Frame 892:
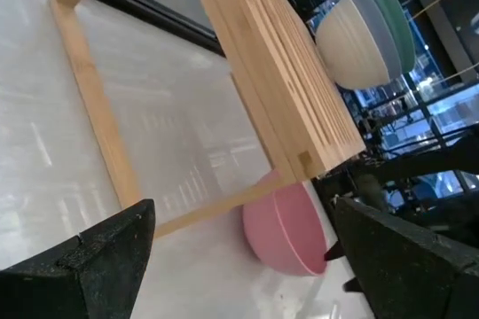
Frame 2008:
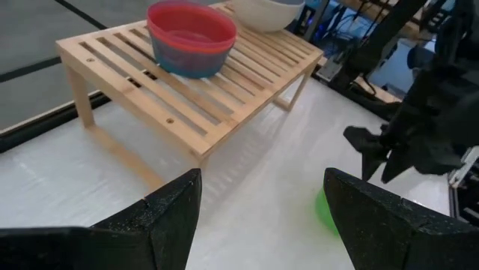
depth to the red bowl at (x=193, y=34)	36.3 centimeters
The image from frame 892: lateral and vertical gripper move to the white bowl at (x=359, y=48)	18.6 centimeters right, 7.0 centimeters up
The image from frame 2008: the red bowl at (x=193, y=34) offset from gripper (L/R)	8.4 centimeters left
